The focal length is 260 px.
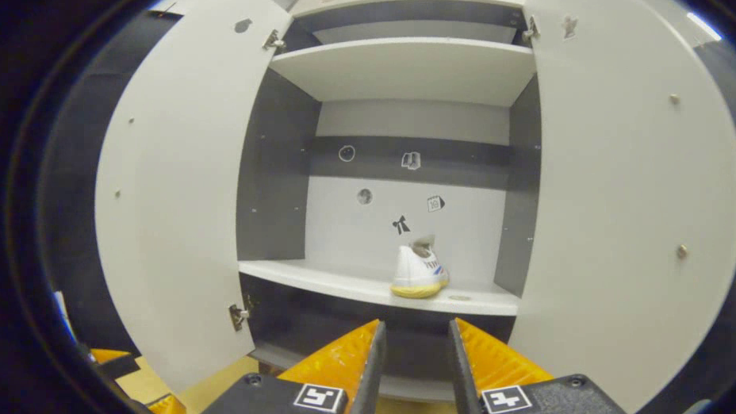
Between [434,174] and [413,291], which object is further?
[434,174]

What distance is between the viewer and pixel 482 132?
21.50 inches

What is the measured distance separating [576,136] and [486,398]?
0.805 ft

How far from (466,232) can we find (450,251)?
6.4 centimetres

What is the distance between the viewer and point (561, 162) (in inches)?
7.86

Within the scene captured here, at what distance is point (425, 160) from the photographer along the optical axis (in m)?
0.59

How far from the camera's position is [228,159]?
1.286ft

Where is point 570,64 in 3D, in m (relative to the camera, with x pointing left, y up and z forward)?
(-0.198, 0.182, 0.162)

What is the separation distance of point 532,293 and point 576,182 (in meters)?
0.15

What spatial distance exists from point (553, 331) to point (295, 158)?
62.3cm

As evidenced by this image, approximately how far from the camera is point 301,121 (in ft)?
1.98

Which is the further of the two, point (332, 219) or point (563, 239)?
point (332, 219)

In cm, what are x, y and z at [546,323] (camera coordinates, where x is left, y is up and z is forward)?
(-16.6, -12.6, 17.3)

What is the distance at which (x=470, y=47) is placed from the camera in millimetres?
319

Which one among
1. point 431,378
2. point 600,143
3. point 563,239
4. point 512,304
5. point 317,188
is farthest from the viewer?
point 317,188

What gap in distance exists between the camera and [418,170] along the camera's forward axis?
1.962ft

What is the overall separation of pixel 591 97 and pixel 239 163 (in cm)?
51.0

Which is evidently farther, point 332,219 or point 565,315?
point 332,219

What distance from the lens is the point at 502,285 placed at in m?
0.45

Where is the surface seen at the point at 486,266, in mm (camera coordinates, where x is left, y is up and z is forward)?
(-278, -159, 541)

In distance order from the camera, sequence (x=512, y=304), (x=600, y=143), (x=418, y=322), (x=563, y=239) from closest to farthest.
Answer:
(x=600, y=143)
(x=563, y=239)
(x=512, y=304)
(x=418, y=322)

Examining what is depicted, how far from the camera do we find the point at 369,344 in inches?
4.25

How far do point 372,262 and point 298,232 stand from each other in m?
0.21
